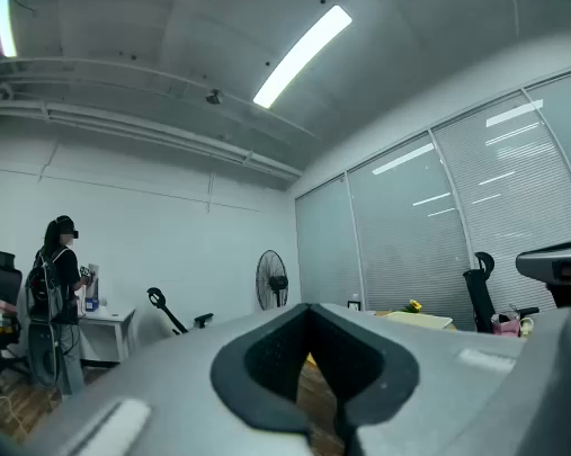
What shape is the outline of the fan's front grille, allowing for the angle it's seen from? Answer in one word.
Round
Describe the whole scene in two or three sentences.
This is a wide-angle view of an indoor room with pale walls, bright ceiling lights and large glass panels with blinds along the right. A person wearing a backpack stands near a desk on the left, and there is a fan by the far wall. A dark gripper is in the foreground over a light-coloured surface.
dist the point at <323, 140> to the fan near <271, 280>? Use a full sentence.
The direct distance between the point at <323, 140> and the fan near <271, 280> works out to 7.0 ft.
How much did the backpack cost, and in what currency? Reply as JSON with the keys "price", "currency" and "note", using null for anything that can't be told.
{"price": null, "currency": null, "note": "The photo doesn't show what the backpack cost."}
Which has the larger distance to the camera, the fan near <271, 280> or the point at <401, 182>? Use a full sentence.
When the fan near <271, 280> and the point at <401, 182> are compared by camera distance, the farther is the fan near <271, 280>.
